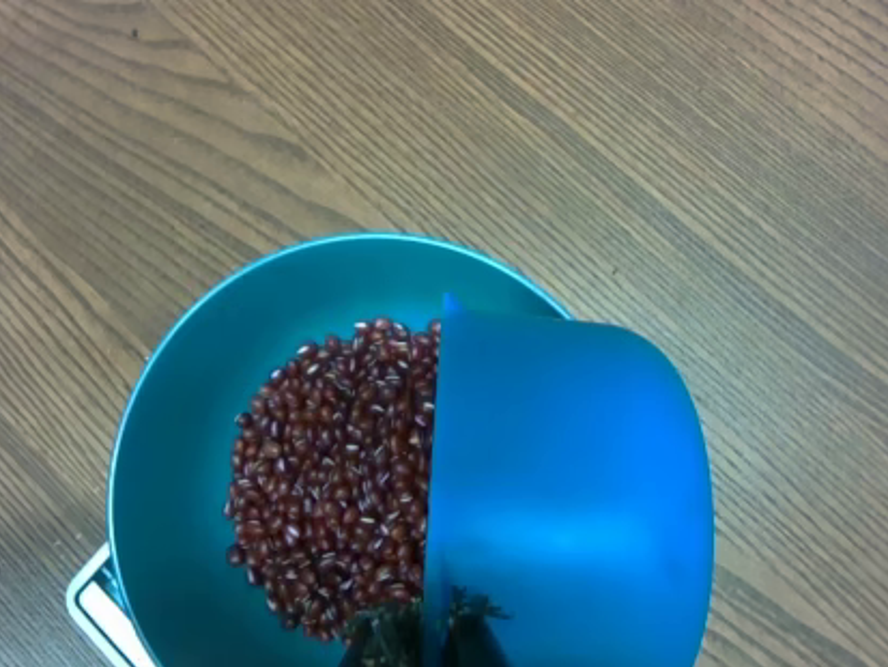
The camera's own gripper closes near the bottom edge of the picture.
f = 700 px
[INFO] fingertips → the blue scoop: 1 in
